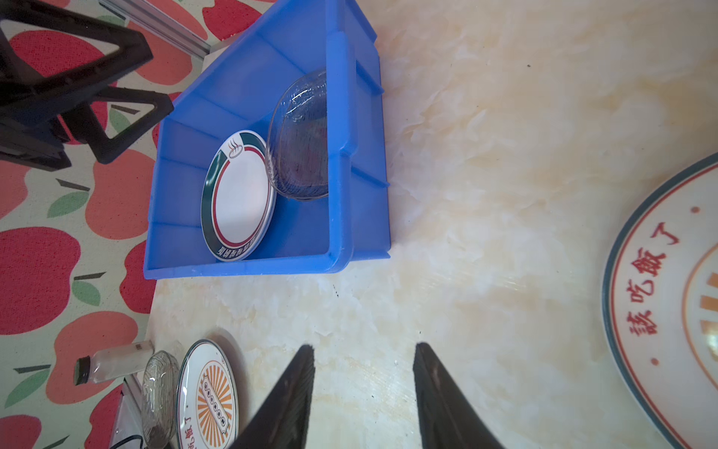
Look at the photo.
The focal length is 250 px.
If the robot picked up the blue plastic bin @ (310, 34), which horizontal direction would it need to carry it to reach the white dark-banded plate @ (662, 268)? -> Right
Toward the blue plastic bin @ (310, 34) in the image: is the white dark-banded plate @ (662, 268) moved up or down? -> Up
Would you say the white dark-banded plate @ (662, 268) is farther from the viewer than the blue plastic bin @ (310, 34), or closer to the viewer? -> Closer
